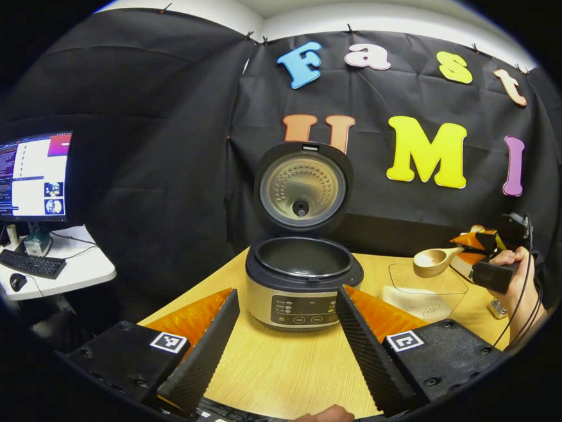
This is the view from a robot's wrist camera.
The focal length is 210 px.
In camera coordinates, the point at 267,97 has a depth of 85.3 cm.
The distance separating the point at 282,175 and the point at 247,282 is roughly 25.1 cm.
Measured point to point, the point at 398,70 and the point at 392,125 are 32.7 cm apart.
The distance between the lens and the point at 271,250 is 39.6 cm.
The point at 325,108 is at a depth of 74.9 cm.
Between the point at 247,282 and the point at 282,175, the one lying at greater depth is the point at 282,175.
The distance from the camera to the point at 392,125 is 61.9 cm.
